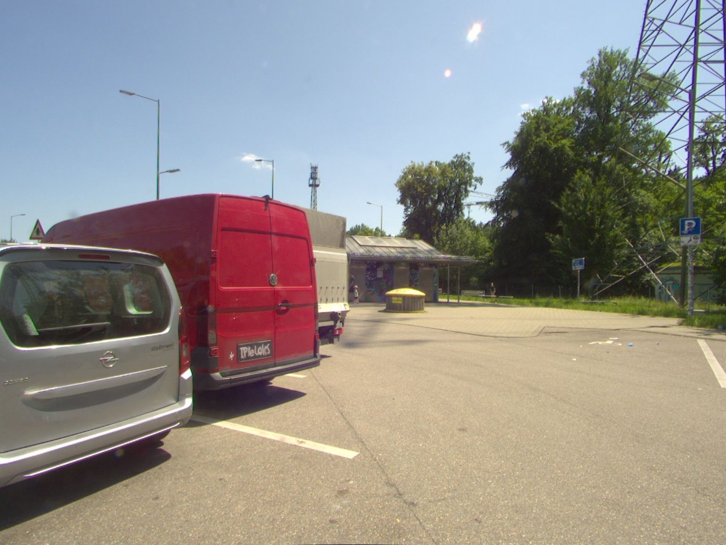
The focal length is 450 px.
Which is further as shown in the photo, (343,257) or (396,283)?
(396,283)

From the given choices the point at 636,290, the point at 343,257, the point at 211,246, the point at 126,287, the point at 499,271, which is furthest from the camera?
the point at 499,271

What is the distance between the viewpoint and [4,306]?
2.77 m

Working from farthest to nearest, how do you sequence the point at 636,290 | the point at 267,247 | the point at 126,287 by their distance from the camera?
the point at 636,290, the point at 267,247, the point at 126,287

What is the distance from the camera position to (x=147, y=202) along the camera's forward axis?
571cm

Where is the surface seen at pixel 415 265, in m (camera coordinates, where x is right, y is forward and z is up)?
(3.55, 30.33, 0.43)

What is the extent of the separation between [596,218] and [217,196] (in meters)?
31.9

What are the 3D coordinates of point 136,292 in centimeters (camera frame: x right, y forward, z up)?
(-182, 352, -15)

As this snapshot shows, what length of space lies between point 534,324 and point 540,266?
3537 cm

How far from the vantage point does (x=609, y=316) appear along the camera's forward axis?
20221 millimetres

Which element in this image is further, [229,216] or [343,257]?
[343,257]

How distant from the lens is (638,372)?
765cm

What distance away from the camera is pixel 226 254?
4984mm

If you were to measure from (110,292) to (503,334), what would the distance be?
11.8 meters

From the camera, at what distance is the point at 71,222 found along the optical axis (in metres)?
6.97

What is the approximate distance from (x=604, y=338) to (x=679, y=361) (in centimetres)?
394

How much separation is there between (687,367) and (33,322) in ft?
32.4

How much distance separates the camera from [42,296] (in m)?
3.23

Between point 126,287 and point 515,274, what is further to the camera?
point 515,274

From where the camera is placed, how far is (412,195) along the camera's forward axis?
206 ft

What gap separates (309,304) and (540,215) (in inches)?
1967

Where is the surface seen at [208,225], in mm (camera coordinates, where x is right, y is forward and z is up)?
(-1726, 4932, 510)

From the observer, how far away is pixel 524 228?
1967 inches
